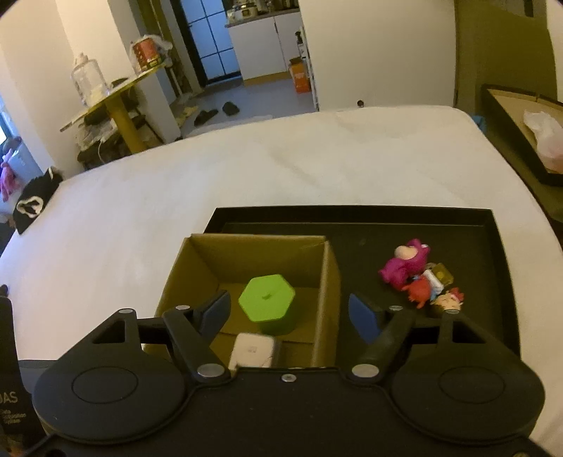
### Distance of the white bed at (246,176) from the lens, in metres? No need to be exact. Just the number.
0.50

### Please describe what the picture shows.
A dark gripper is positioned over a white table holding an open box with a green hexagonal object and a pale item inside, beside a group of small colorful toys on a black surface, with a room visible in the background.

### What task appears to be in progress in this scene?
Sorting objects into a box

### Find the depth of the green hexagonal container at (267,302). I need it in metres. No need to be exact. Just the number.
0.25

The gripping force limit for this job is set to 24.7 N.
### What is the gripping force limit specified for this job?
24.7 N

